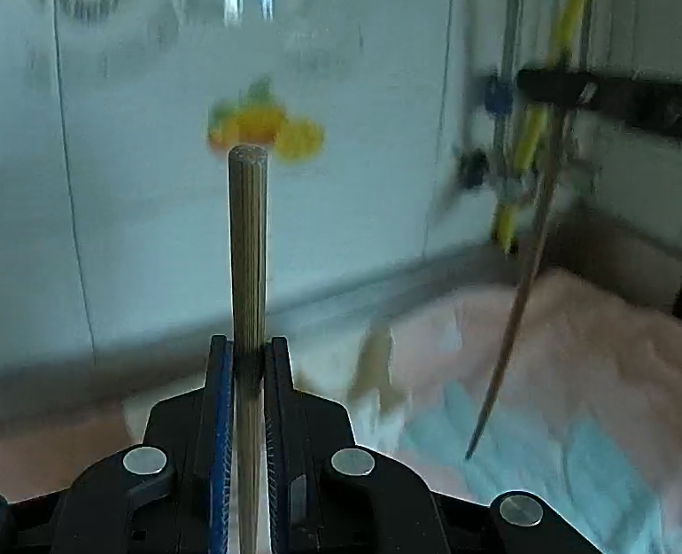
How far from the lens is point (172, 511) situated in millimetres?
71

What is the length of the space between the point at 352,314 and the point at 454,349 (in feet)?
0.53

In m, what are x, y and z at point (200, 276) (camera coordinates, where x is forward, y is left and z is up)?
(0.415, 0.108, 0.000)

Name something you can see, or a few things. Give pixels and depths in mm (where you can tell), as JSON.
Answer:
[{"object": "pink towel", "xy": [644, 441], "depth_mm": 489}, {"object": "holder", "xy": [374, 362], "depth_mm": 407}, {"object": "wooden chopstick", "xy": [247, 246]}]

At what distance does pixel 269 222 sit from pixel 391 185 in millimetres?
126

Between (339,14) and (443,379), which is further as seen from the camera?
(443,379)

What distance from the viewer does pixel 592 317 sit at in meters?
0.63

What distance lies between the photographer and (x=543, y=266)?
681 millimetres

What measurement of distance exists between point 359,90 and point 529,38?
0.762ft

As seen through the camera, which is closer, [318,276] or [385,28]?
[385,28]

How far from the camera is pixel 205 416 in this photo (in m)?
0.09

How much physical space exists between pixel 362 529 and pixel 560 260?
70.2 centimetres

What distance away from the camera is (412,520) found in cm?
6.9

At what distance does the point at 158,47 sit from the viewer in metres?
0.31

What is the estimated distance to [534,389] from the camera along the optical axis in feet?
1.86

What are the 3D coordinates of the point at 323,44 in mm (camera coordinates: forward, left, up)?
(382, 9, 172)

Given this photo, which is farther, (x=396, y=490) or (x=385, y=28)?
(x=385, y=28)

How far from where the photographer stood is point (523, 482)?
458mm
